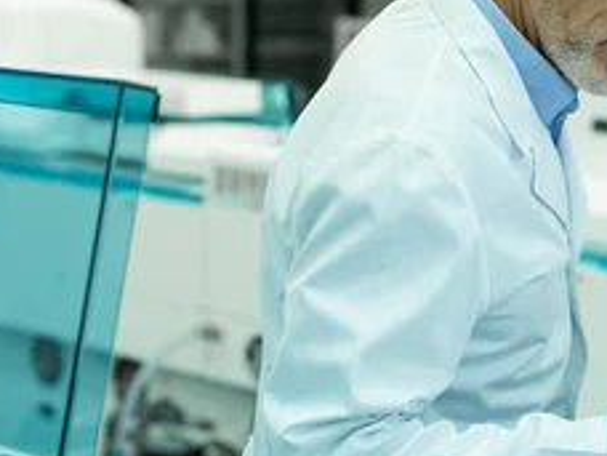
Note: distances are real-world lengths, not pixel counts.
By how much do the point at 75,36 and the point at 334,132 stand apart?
3538 millimetres

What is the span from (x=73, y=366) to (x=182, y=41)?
25.2 ft

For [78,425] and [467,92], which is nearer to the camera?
[78,425]

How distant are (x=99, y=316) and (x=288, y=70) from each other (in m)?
8.33

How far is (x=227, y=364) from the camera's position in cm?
446

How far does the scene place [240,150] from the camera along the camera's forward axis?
445 cm

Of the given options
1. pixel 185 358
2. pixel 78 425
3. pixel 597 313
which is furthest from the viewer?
pixel 185 358

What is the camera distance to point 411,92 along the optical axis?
5.98 feet

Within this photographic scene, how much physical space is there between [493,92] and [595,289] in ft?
6.23

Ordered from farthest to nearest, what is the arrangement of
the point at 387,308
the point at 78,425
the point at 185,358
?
the point at 185,358 → the point at 387,308 → the point at 78,425

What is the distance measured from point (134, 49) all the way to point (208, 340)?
4.08 ft

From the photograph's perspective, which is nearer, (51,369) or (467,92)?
(51,369)

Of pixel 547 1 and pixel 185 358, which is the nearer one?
pixel 547 1

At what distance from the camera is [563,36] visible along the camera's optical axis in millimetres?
1883

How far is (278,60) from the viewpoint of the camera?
31.5 ft

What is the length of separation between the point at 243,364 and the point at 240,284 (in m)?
0.17

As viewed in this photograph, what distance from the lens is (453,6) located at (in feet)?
6.30

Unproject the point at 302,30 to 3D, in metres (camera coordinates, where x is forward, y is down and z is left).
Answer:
(9.66, -0.93, 0.01)

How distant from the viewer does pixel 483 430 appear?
1727mm

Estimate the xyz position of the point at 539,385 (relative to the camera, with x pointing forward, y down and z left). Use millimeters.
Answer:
(1903, 148, -222)

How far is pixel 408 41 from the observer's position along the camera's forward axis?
189 centimetres

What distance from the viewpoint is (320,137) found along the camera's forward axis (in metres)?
1.84

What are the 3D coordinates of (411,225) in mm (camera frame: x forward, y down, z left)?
(1720, -2, -91)
